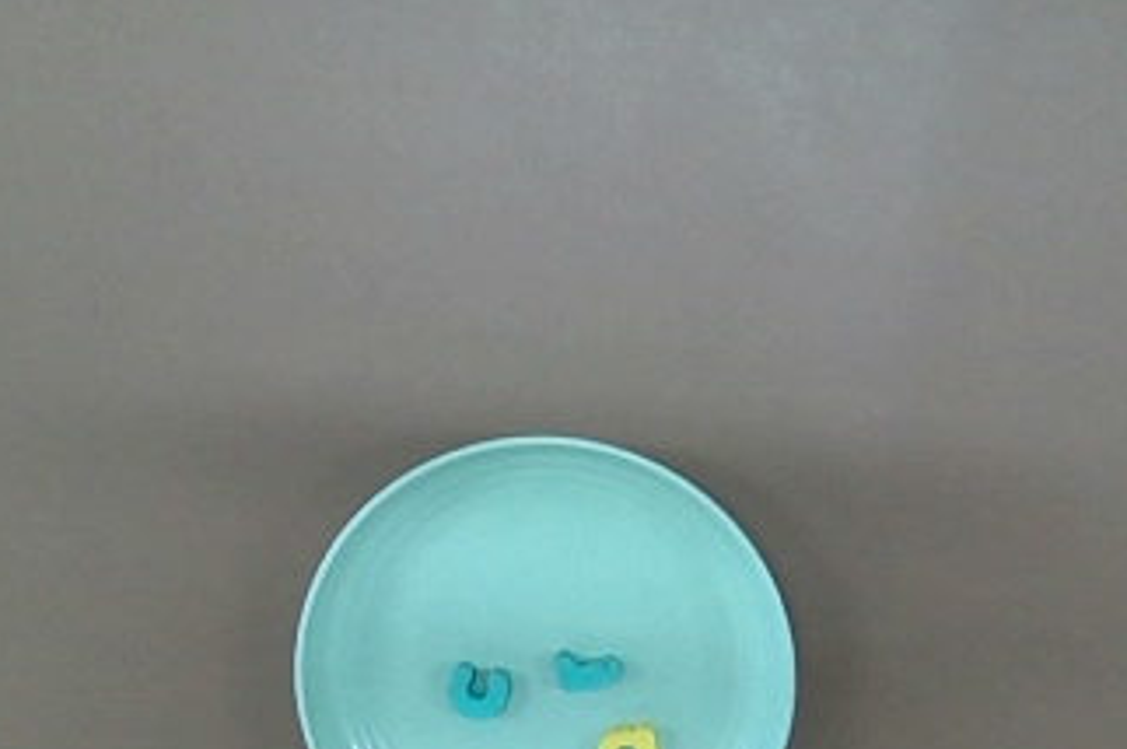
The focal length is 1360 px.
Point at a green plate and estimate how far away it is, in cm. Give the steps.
Pixel: (509, 551)
Opposite edges: (299, 675), (792, 675)
Span in pixels = 792 − 299 = 493 px
True span ≈ 19.6 cm
Depth = focal length × true span ÷ span in pixels = 1360 × 19.6 ÷ 493 = 54.1 cm
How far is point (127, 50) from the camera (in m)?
0.53
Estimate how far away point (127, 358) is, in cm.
54.6
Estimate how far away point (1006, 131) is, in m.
0.52
